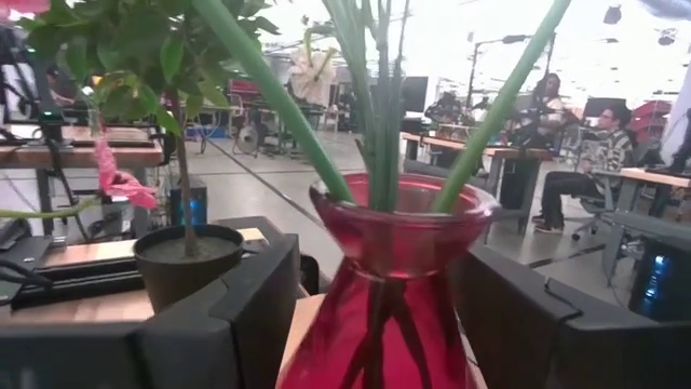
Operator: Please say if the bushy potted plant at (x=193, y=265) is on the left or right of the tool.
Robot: left
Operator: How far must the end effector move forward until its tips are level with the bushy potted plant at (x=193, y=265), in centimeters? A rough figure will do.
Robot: 22
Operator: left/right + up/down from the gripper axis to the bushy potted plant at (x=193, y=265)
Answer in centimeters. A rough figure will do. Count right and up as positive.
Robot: (-17, -14)
